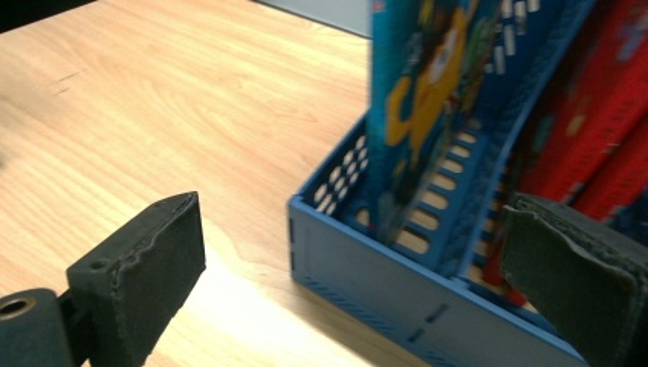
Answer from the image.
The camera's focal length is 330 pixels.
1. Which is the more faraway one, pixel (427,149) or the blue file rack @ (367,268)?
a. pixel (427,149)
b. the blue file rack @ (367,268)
a. pixel (427,149)
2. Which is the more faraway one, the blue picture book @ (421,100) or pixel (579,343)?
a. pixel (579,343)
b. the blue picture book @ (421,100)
b. the blue picture book @ (421,100)
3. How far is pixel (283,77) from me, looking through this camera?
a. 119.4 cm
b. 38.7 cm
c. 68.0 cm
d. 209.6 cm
b. 38.7 cm
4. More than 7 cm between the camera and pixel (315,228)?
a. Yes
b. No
a. Yes
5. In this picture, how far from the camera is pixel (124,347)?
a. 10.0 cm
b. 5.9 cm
b. 5.9 cm
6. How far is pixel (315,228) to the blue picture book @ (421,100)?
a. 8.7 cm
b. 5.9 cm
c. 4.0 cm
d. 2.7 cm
a. 8.7 cm
